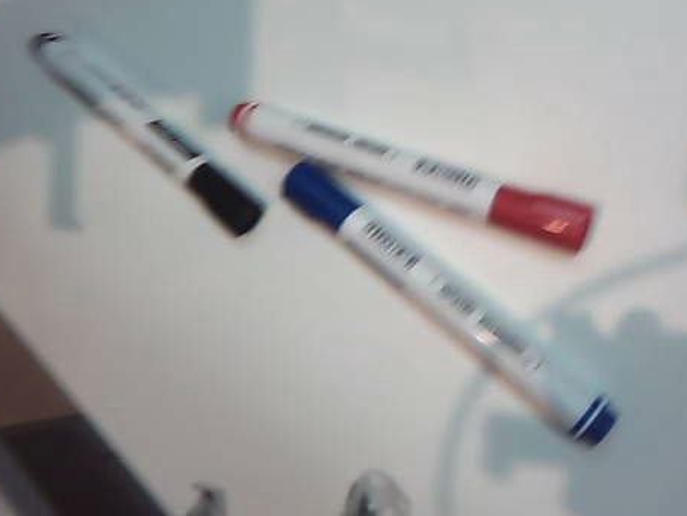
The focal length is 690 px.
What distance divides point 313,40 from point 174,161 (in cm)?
7.7

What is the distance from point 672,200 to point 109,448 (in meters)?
0.259

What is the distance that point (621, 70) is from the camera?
0.227 metres

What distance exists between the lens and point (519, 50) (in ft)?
0.787

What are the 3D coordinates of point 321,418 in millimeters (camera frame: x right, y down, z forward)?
(-9, 63, 275)

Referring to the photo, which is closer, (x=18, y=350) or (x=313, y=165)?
(x=313, y=165)

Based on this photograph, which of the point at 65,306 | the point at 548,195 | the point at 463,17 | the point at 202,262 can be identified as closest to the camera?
the point at 548,195

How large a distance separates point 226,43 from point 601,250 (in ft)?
0.570

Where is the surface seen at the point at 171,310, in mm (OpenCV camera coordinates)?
(-75, 23, 303)

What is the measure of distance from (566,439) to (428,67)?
0.463 feet

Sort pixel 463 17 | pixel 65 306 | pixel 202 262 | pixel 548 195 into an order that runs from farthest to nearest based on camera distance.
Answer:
pixel 65 306 → pixel 202 262 → pixel 463 17 → pixel 548 195

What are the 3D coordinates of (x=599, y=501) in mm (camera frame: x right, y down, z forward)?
(85, 81, 233)

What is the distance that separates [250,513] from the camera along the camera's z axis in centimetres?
28.8

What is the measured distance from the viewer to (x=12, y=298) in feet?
1.123

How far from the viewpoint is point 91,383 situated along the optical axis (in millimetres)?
322

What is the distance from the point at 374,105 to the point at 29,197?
184mm

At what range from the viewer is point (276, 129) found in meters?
0.267

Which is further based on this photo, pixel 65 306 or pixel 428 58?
pixel 65 306

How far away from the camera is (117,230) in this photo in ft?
1.035

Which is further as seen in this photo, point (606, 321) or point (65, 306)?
point (65, 306)

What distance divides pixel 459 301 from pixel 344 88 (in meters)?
0.096

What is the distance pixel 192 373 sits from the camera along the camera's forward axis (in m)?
0.299

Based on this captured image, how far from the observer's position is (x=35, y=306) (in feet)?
1.102
